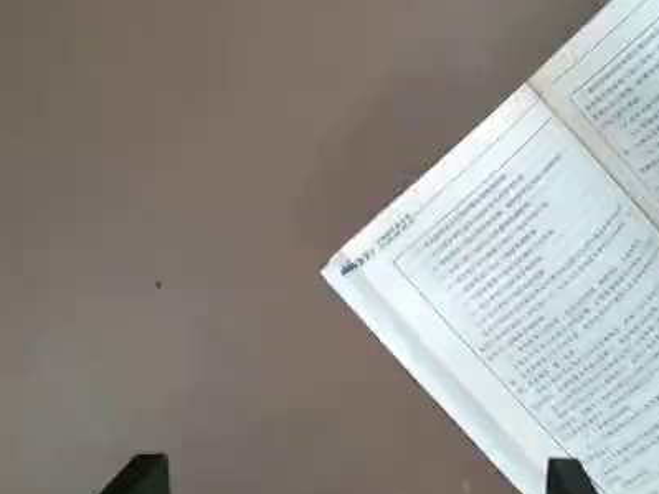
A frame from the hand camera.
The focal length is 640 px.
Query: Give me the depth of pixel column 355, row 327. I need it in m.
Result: About 0.385 m from the camera.
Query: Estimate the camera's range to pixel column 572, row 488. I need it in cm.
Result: It's about 11.8 cm away.
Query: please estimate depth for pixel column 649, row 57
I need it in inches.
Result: About 12.9 in.
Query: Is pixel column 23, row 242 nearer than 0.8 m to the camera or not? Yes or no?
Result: Yes
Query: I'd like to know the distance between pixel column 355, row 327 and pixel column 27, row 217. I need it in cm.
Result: Around 20.3 cm, point to point.
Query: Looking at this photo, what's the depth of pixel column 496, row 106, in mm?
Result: Pixel column 496, row 106 sits about 369 mm away.
